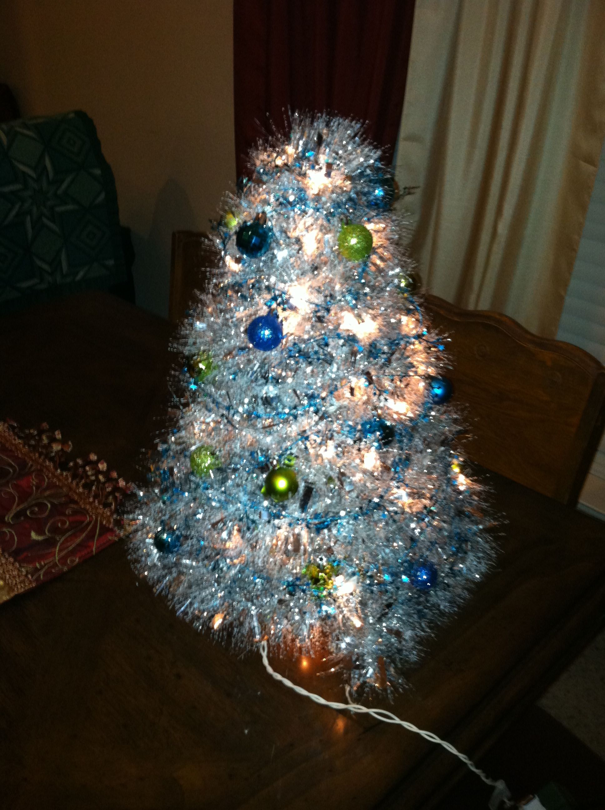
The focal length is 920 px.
1. Whats the length of the silver tinsel christmas tree
A) 122.8 cm
B) 27.6 cm
C) 74.7 cm
D) 45.4 cm
D) 45.4 cm
2. Let me know the depth of the silver tinsel christmas tree.
A) 115.1 cm
B) 74.9 cm
B) 74.9 cm
